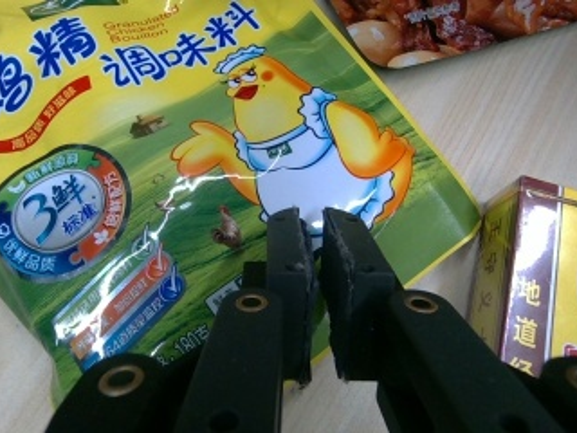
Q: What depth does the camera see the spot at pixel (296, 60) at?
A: I'd say 13.7 cm.
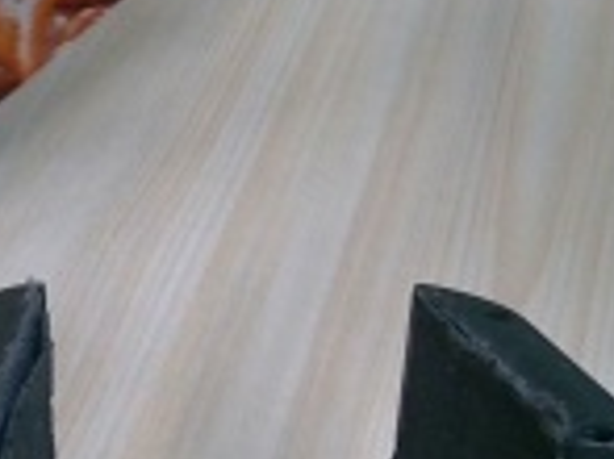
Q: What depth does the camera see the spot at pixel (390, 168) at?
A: I'd say 23.5 cm.
